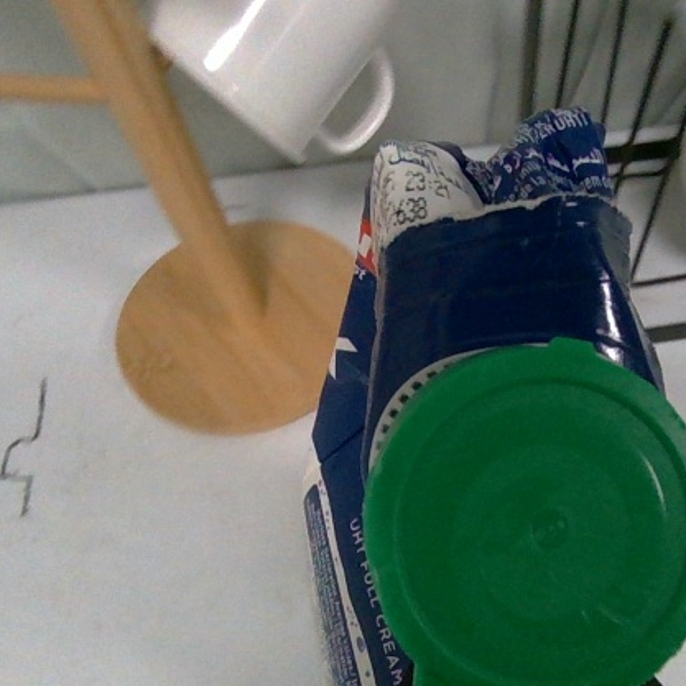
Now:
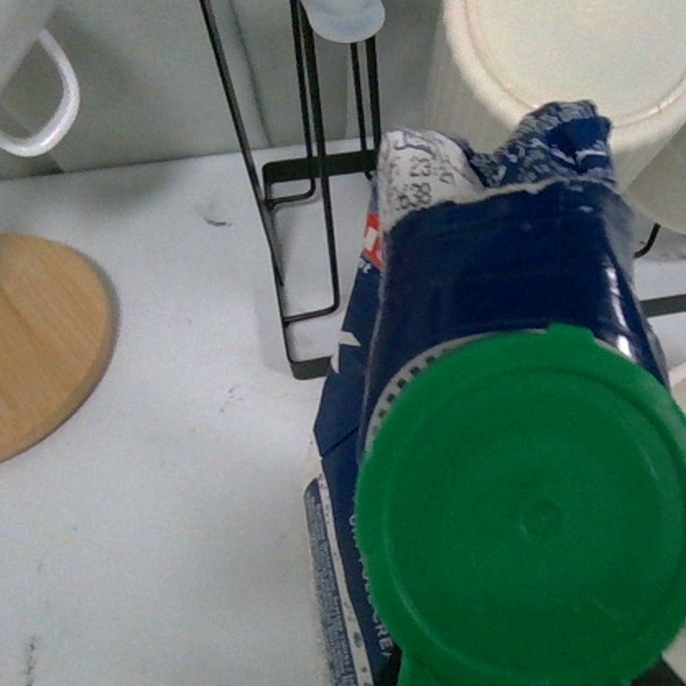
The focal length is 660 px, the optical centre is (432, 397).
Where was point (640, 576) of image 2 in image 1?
on the gripper
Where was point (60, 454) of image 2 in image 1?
hidden
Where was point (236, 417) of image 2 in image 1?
hidden
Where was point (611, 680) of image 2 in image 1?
on the gripper
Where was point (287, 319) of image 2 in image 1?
hidden
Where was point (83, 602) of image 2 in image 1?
hidden
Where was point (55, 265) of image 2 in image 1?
[319, 250]
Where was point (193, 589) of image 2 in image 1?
hidden
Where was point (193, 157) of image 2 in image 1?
hidden
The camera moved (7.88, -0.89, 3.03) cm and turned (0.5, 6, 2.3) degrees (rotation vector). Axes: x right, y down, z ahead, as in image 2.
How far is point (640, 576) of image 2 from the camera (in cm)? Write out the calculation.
In image 1: it moves with the camera, so can't triangulate
Depth ≈ 5.6 cm
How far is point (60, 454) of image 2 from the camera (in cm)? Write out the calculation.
In image 1: hidden, so can't triangulate
Depth ≈ 27.0 cm
